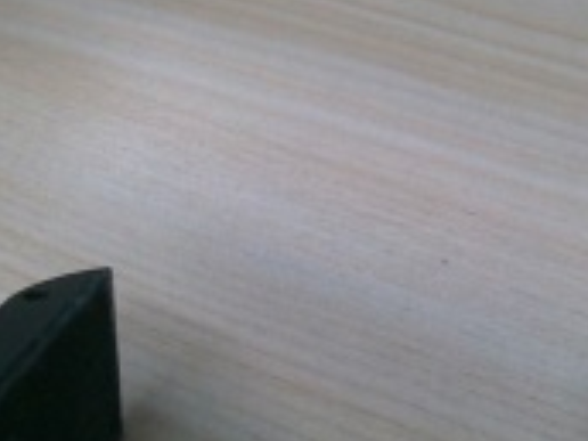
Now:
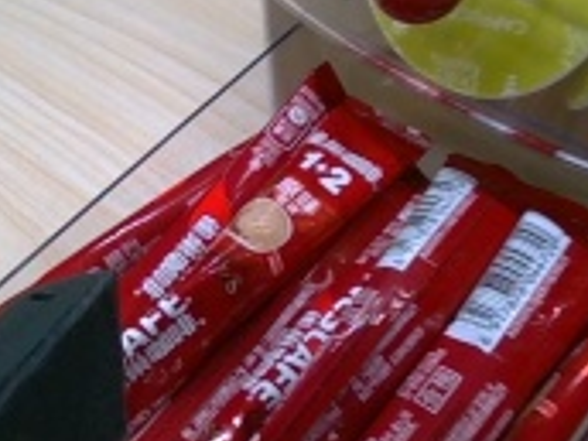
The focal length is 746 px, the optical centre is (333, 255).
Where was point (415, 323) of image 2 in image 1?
out of view
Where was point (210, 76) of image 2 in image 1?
out of view
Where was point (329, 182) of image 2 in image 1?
out of view
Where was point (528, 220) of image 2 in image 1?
out of view
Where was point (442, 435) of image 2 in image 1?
out of view
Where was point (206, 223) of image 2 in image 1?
out of view
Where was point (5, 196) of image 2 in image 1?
out of view
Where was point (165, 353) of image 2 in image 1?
out of view
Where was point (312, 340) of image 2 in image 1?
out of view
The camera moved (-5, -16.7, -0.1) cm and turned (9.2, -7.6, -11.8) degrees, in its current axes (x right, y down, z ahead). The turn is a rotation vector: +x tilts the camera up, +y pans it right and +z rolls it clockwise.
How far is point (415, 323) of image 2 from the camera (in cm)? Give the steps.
Same point in image 1: out of view, so can't triangulate
Depth ≈ 15.3 cm
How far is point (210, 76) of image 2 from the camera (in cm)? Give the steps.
Same point in image 1: out of view, so can't triangulate
Depth ≈ 32.0 cm
